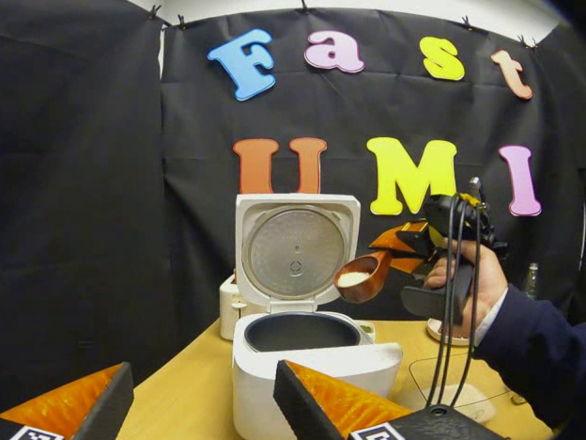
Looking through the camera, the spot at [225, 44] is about 39.0 inches away.
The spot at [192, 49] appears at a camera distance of 39.2 inches.
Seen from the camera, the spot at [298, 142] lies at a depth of 38.9 inches.
